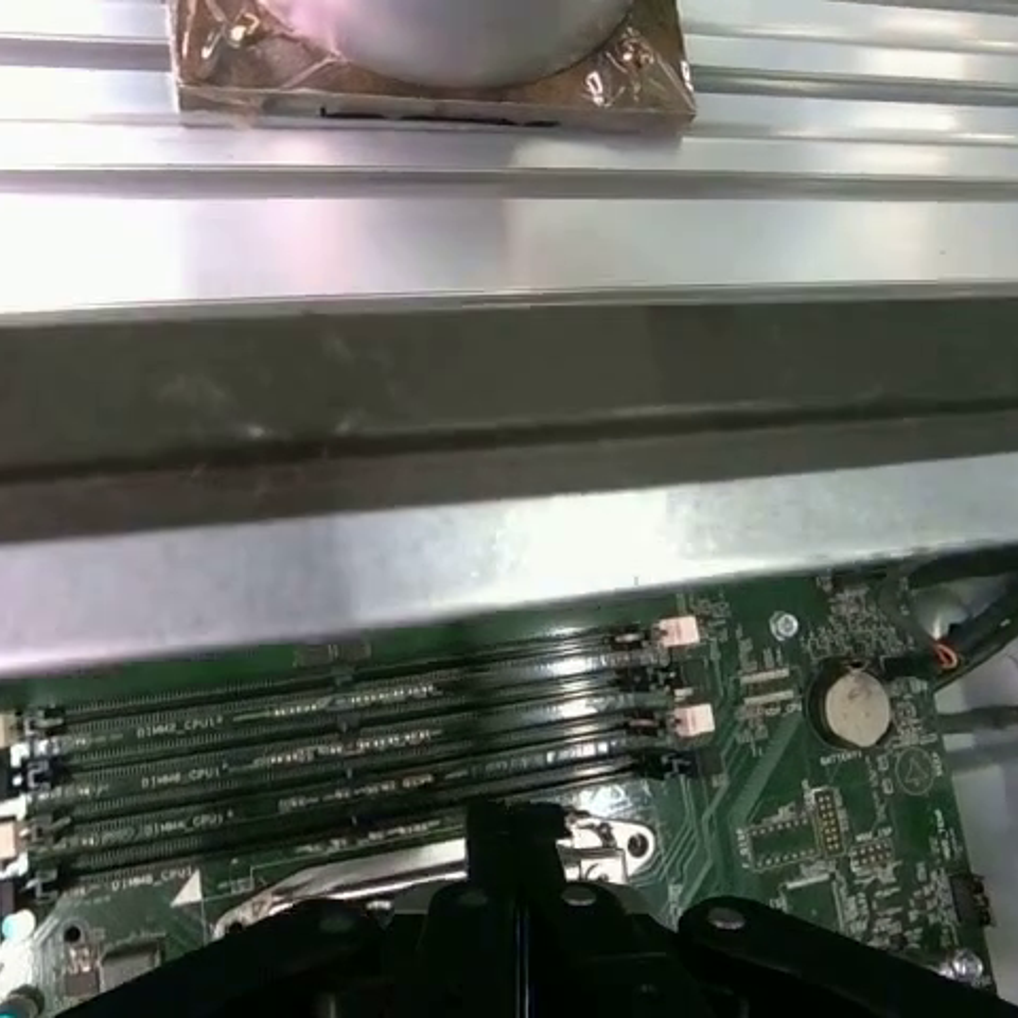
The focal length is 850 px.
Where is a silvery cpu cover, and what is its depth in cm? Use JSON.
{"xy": [535, 62], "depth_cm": 24.3}
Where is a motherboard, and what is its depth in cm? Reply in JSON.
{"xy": [7, 847], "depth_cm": 15.5}
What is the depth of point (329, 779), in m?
0.187
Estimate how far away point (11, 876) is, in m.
0.156
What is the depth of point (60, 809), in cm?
17.0
